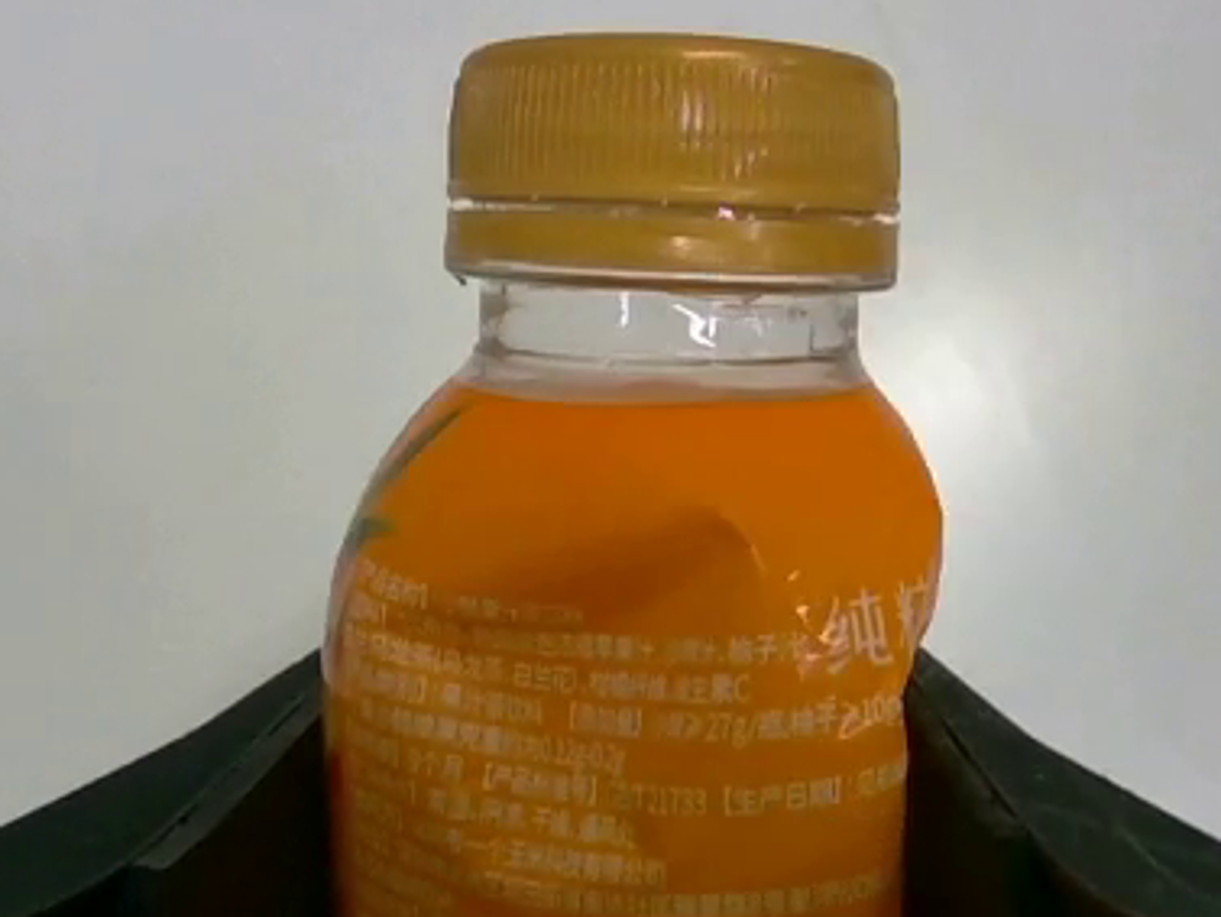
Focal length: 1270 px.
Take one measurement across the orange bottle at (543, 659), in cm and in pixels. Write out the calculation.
Actual size: about 5.0 cm
Endpoints: (325, 659), (908, 659)
Size in the image = 908 - 325 = 583 px
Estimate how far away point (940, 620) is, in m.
0.319
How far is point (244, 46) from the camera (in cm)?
32.7
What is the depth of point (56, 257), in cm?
31.8
